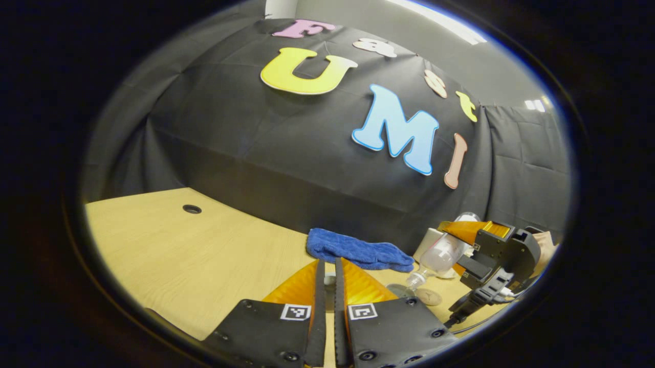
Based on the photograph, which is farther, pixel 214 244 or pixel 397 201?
pixel 397 201

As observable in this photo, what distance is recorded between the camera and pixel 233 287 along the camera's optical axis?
176 mm

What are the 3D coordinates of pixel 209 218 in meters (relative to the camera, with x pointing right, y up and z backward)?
(-0.329, -0.090, -0.364)

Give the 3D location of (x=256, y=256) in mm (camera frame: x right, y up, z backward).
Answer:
(-153, -161, -300)

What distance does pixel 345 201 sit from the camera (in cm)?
55.6

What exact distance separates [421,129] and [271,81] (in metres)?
0.641

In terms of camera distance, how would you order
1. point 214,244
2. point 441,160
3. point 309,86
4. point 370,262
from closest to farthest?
point 214,244, point 370,262, point 309,86, point 441,160

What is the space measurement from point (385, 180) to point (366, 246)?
0.277 meters

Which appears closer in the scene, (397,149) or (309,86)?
(309,86)

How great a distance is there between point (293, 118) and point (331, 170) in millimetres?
243

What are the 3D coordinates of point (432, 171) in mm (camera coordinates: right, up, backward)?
(456, 90, -601)

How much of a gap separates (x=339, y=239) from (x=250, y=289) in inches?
14.51

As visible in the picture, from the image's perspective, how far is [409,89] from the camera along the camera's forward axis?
56.9 cm

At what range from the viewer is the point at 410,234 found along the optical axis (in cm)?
61.1

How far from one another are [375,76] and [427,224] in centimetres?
79.3

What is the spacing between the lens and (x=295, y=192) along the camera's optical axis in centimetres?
53.1

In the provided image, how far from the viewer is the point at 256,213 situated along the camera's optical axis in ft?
1.735

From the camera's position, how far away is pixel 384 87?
55.1 centimetres

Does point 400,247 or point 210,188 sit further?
point 400,247

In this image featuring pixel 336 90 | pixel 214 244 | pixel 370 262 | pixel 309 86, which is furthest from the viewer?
pixel 336 90

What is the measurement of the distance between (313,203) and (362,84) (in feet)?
1.911

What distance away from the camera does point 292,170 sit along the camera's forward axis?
0.520 m

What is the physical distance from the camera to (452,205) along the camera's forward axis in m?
0.638
